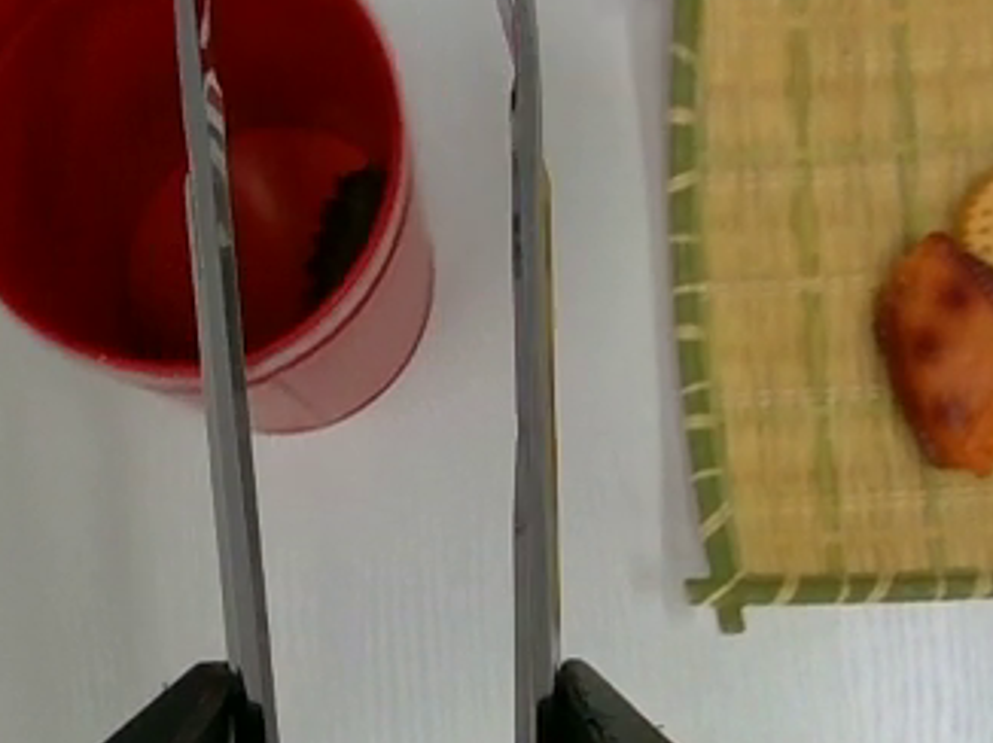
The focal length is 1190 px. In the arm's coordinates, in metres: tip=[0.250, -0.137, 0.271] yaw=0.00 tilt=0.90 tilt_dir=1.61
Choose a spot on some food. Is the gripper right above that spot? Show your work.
Food: pixel (948, 339)
Spot straight below the gripper: (443, 612)
Offset right in the image ≈ 0.158 m
Offset up in the image ≈ 0.085 m
Image right, in the arm's axes = (cos(yaw), sin(yaw)) = (cos(0.00), sin(0.00)) = (1.000, 0.000)
Image up, in the arm's axes = (-sin(yaw), cos(yaw)) = (0.000, 1.000)
Move = offset right × image right + offset up × image up = 0.158 × (1.000, 0.000) + 0.085 × (0.000, 1.000) = (0.158, 0.085) m
Target = tip + move = (0.250, -0.137) + (0.158, 0.085) = (0.408, -0.052) m
Distance to move = √(0.158² + 0.085²) = 0.179 m
Lined up (within 0.02 m)? 0.179 ≥ 0.02, so no
